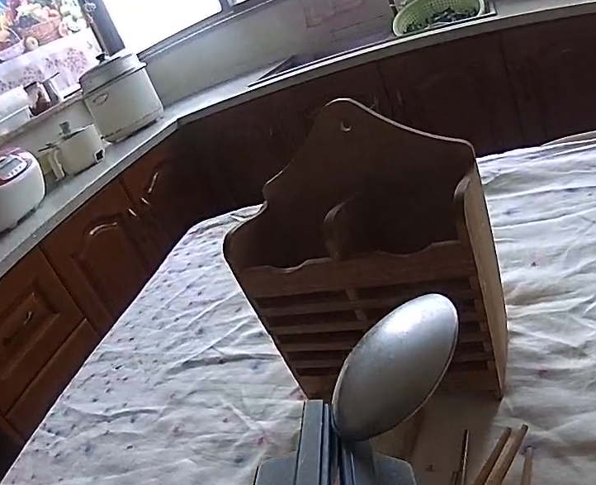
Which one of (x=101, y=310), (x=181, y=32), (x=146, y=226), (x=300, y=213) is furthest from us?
(x=181, y=32)

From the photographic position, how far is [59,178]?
5.146 feet

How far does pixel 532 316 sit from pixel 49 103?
2.024m

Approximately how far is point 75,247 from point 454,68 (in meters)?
1.121

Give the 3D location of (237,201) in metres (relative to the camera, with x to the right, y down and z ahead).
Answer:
(-0.213, -0.145, 1.775)

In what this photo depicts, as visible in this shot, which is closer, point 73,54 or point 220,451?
point 220,451

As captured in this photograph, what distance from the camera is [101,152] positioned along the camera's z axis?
1608 mm

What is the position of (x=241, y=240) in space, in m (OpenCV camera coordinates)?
(-0.035, -0.001, 0.315)

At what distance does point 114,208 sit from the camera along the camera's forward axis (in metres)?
1.385

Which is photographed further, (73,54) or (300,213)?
(73,54)

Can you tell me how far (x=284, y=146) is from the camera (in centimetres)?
160.8

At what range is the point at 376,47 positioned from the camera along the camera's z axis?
1.363m

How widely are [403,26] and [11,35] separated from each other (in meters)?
1.629

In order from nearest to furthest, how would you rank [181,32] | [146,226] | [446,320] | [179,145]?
1. [446,320]
2. [146,226]
3. [179,145]
4. [181,32]

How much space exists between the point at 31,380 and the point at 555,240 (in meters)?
1.116

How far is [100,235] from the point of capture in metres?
1.327

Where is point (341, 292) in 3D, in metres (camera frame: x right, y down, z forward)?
(0.025, 0.029, 0.288)

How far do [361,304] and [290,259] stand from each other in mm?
71

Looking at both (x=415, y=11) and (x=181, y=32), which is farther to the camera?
(x=181, y=32)

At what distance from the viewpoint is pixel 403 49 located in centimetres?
132.2

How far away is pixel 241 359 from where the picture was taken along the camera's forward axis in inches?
16.91

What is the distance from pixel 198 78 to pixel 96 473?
2.110 meters

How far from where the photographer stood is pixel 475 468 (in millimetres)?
252
